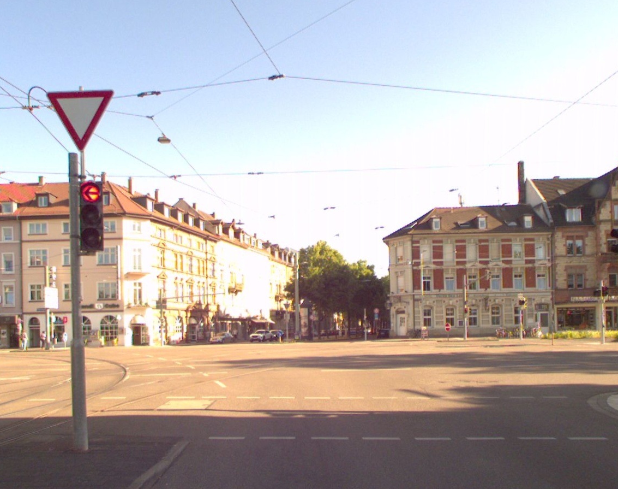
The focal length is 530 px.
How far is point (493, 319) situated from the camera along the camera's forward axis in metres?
61.9

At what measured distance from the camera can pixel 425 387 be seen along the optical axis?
1198 cm

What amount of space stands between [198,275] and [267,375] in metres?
57.8

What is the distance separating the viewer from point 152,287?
194 feet

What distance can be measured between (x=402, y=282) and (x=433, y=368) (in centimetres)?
4286

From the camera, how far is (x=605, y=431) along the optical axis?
7.29 metres

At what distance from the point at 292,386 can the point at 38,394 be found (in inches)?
229

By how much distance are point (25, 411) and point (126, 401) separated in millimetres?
1805

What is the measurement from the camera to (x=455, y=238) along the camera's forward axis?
2324 inches

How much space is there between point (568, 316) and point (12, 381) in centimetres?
6837

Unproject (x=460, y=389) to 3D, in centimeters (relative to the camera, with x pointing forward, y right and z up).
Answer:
(1160, 335, -319)

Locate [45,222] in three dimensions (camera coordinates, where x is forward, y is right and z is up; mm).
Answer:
(57803, -29192, 2303)

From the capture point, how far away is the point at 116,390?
11686 millimetres

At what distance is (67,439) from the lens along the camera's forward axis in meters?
6.46

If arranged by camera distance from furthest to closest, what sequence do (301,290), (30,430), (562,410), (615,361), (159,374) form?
(301,290), (615,361), (159,374), (562,410), (30,430)

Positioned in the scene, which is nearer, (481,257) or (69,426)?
(69,426)

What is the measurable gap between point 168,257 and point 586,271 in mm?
47153

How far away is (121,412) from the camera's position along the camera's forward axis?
8.44 meters

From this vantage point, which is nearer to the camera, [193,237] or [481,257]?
[481,257]

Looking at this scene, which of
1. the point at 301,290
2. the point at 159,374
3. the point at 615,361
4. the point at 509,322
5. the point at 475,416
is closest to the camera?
the point at 475,416

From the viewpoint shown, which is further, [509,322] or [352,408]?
[509,322]

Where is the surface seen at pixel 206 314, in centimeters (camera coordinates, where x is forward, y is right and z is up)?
(7206, -1435, -957)

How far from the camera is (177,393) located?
1090 centimetres
